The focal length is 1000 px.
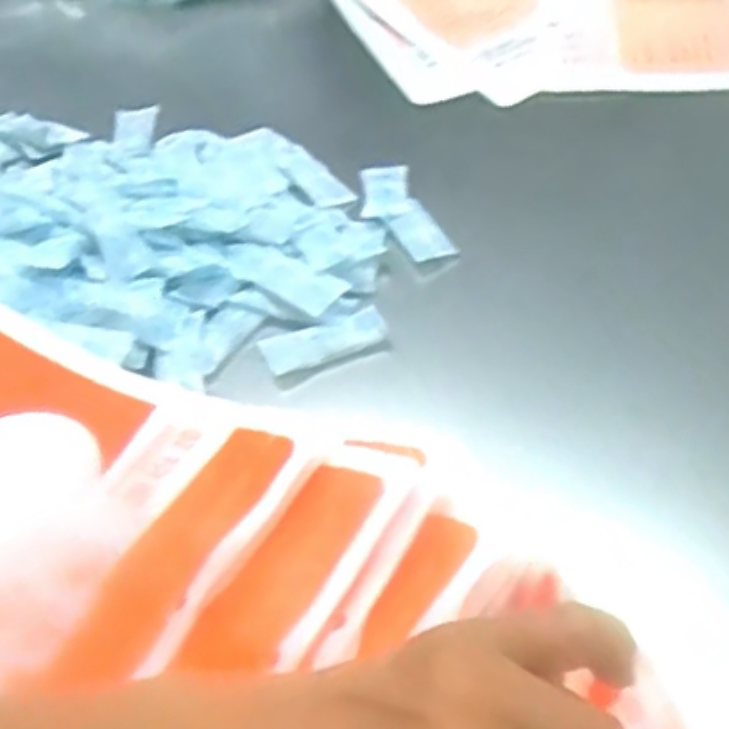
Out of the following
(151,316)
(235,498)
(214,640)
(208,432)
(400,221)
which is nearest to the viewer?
(214,640)

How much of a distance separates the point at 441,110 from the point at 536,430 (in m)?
0.254

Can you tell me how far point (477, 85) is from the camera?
0.736m

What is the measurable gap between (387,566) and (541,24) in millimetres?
560

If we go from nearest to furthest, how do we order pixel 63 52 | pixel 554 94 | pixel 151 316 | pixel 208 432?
pixel 208 432 → pixel 151 316 → pixel 554 94 → pixel 63 52

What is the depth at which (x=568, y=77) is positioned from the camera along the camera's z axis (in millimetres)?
727

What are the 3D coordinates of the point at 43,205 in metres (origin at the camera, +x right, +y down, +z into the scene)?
(-0.192, -0.095, 0.615)

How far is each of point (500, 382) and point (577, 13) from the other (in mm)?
333

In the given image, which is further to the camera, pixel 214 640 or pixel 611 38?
pixel 611 38

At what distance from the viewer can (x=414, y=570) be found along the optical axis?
1.092 feet

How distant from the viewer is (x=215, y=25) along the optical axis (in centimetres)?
85.6

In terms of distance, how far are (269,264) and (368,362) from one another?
0.089 m

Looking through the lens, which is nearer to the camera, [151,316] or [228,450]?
[228,450]

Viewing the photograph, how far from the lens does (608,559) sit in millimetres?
627

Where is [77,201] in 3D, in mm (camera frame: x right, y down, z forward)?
(-172, -98, 618)

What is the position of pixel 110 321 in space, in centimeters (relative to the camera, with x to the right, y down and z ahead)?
(-13.6, -2.3, 54.6)

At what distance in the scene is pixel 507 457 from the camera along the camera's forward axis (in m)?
0.606

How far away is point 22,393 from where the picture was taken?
500 millimetres

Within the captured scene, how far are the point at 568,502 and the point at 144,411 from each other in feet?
0.952

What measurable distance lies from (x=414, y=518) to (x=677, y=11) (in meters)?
0.568

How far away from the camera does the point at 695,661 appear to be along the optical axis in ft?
2.016

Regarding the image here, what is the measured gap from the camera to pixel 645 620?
619mm

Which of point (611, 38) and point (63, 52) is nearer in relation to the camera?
point (611, 38)
